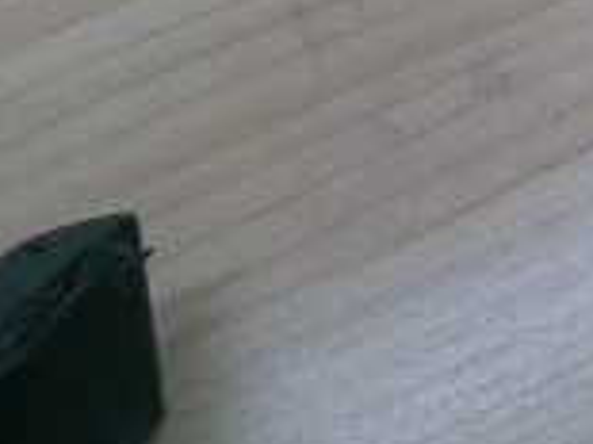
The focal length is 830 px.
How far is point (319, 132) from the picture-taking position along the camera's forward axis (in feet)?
0.376

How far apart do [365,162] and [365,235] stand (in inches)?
0.41

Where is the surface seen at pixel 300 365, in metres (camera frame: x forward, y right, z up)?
(0.102, 0.001, -0.017)

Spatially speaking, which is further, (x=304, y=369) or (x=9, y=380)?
(x=304, y=369)

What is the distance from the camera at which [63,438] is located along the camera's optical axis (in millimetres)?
78

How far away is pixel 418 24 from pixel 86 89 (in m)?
0.048

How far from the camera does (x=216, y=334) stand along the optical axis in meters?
0.106

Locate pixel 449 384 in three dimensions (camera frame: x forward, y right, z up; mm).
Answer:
(97, 18, -19)

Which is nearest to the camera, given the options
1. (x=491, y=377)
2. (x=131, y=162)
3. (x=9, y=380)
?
(x=9, y=380)

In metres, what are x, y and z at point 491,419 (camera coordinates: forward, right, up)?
(0.094, 0.023, -0.023)

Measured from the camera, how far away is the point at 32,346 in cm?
7.3

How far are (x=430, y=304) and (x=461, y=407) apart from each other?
0.043ft

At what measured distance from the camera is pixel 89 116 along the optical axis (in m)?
0.123

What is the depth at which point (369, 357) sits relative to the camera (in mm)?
100

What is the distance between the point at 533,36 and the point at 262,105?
4.0cm

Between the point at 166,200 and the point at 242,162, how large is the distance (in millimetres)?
11

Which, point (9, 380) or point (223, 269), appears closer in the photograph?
point (9, 380)

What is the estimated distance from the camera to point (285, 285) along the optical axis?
0.349 feet

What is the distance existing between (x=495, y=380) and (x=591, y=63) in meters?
0.047

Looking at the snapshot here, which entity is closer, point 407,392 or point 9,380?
point 9,380

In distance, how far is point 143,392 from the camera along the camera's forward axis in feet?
0.300

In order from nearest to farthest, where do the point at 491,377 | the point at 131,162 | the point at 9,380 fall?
the point at 9,380, the point at 491,377, the point at 131,162

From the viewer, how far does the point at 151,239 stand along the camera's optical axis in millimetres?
113
